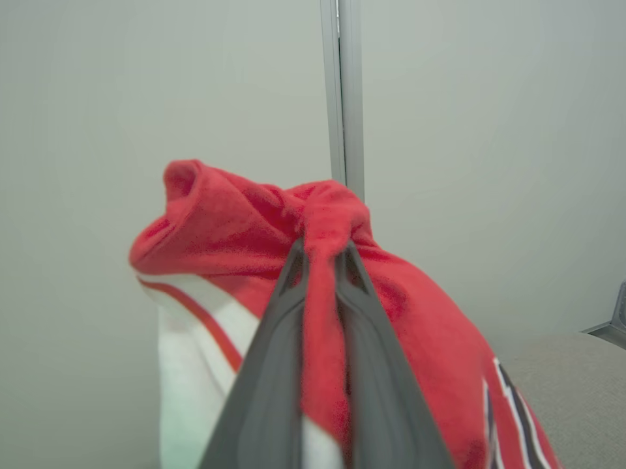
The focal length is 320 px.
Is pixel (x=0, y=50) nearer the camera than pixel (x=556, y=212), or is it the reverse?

pixel (x=0, y=50)

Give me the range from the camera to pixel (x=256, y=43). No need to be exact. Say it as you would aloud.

twenty inches

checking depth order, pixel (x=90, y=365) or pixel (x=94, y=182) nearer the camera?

pixel (x=94, y=182)

